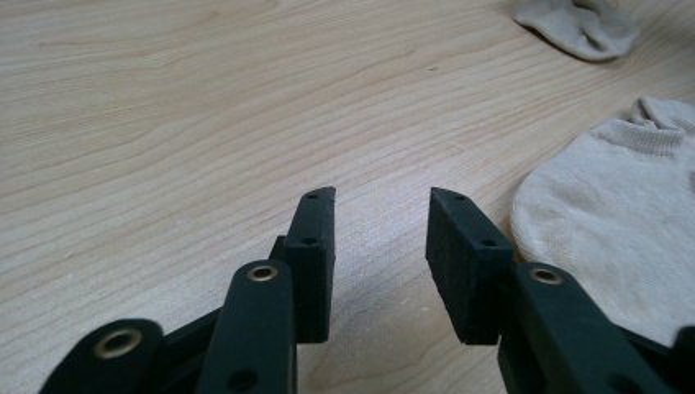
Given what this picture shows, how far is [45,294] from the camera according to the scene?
115 millimetres

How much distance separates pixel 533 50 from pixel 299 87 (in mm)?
161

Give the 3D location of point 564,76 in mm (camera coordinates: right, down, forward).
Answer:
(135, -75, 219)

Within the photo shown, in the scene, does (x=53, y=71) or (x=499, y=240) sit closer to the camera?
(x=499, y=240)

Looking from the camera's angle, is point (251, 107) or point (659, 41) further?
point (659, 41)

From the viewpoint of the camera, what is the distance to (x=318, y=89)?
0.191 meters

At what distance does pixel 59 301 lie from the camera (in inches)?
4.49

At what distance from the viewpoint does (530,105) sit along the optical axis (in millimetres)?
198

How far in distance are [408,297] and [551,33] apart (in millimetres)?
229

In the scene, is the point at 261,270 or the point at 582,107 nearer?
the point at 261,270

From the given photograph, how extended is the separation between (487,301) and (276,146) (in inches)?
4.61

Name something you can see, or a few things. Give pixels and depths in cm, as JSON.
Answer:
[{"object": "held sock", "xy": [577, 28], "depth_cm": 25.9}]

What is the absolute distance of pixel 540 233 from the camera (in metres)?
0.139

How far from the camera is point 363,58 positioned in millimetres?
212

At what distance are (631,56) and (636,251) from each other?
0.174 m

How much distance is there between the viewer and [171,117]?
0.554 feet

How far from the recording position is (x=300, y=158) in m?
0.160

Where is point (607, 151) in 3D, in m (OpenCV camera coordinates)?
(0.128, -0.022, 0.174)
